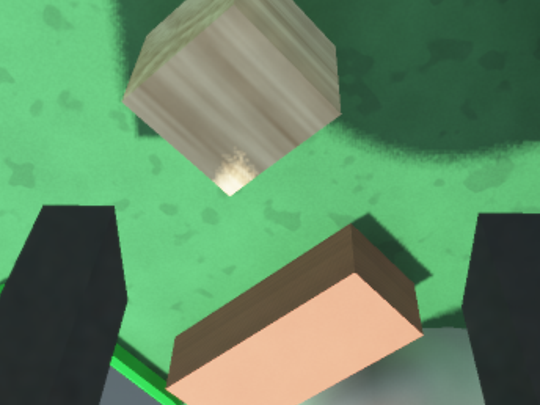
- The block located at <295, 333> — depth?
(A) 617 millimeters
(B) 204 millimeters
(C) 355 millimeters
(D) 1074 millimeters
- B
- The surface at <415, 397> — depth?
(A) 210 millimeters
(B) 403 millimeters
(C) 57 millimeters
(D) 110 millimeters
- A
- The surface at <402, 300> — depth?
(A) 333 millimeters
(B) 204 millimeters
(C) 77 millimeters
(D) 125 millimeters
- B
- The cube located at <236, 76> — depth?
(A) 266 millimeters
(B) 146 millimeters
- B
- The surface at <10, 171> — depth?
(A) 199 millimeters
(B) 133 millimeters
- A
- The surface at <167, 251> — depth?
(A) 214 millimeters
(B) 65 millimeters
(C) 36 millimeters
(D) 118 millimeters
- A
